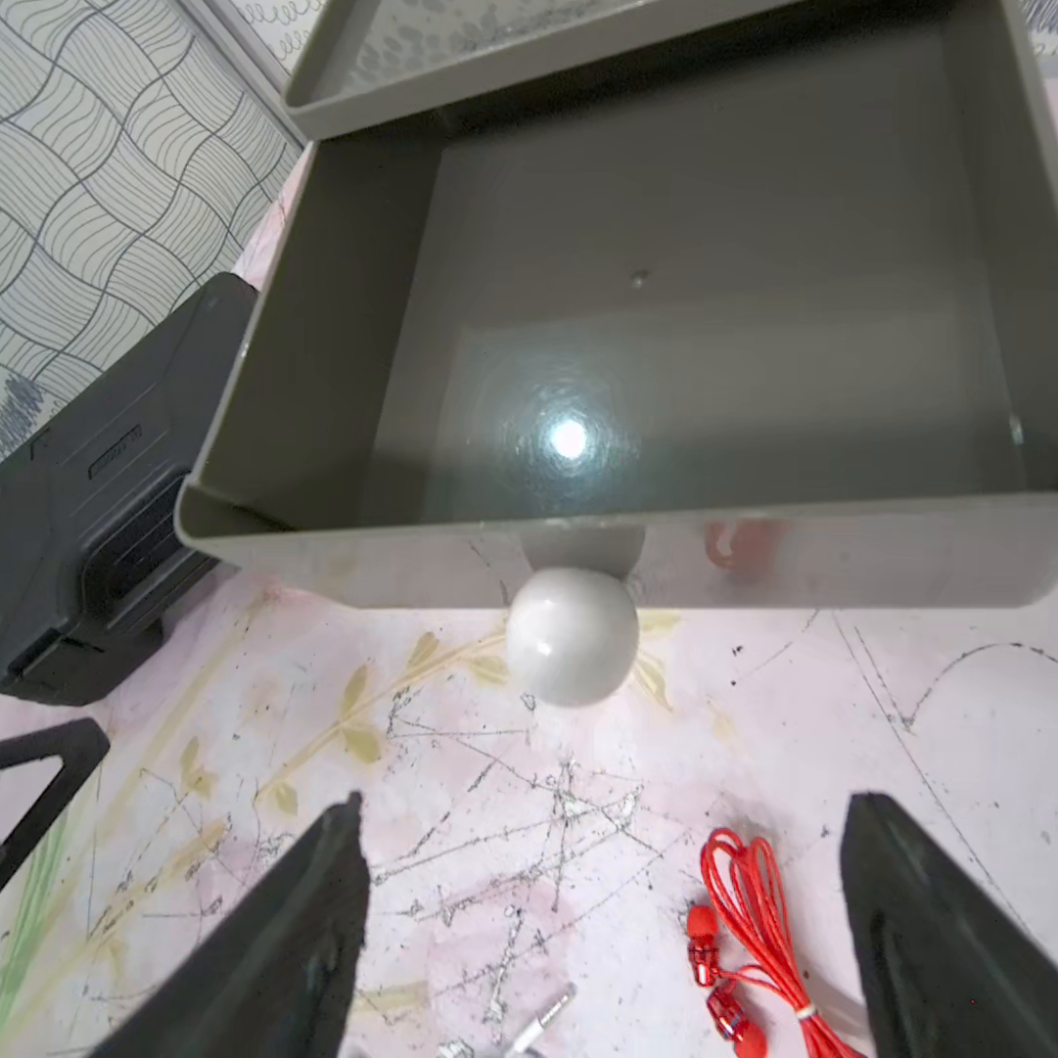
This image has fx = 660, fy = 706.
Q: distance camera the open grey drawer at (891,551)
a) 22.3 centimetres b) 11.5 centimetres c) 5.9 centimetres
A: b) 11.5 centimetres
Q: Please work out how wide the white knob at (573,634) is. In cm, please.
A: 2.8 centimetres
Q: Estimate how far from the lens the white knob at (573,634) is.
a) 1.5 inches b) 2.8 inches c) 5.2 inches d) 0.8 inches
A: c) 5.2 inches
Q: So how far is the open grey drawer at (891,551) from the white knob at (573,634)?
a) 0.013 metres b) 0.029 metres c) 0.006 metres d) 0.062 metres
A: d) 0.062 metres
